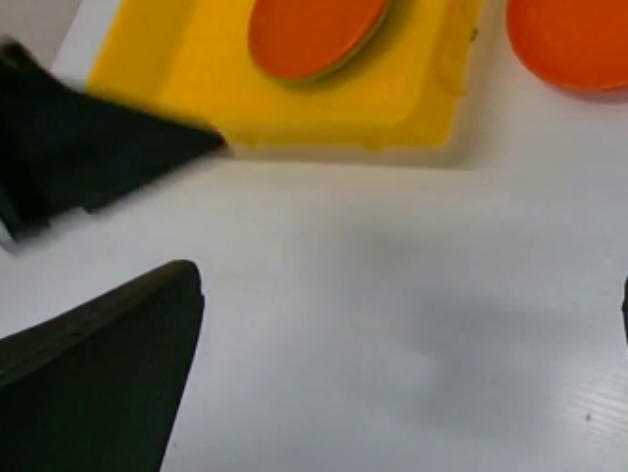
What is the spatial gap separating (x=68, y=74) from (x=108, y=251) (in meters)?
0.263

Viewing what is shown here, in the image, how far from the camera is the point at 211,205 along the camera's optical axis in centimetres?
62.4

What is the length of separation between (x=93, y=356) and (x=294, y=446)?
39.8 cm

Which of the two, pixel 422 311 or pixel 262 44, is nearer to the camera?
pixel 422 311

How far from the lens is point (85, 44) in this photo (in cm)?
85.0

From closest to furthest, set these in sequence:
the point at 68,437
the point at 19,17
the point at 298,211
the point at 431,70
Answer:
1. the point at 68,437
2. the point at 431,70
3. the point at 298,211
4. the point at 19,17

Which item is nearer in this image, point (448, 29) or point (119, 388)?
point (119, 388)

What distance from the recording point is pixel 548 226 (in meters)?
0.429

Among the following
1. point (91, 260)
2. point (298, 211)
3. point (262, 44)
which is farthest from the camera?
point (91, 260)

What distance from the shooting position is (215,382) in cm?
55.3

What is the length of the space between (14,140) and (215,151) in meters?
0.072

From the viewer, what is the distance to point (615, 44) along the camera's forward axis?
1.425 ft

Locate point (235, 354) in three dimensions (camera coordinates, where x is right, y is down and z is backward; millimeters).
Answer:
(-53, 84, -550)

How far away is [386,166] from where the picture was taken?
525 millimetres

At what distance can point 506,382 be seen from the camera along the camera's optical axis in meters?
0.414

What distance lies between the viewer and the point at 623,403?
36.9 cm

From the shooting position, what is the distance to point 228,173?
625mm

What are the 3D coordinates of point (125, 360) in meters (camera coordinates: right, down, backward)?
(-0.029, 0.019, -0.122)

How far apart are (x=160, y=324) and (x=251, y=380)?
0.406 m

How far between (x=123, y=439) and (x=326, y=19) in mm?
517

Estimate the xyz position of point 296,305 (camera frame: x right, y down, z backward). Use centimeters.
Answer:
(-1.1, 4.8, -53.1)

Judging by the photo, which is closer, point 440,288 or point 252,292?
point 440,288

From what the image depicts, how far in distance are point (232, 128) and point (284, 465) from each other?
0.240 m
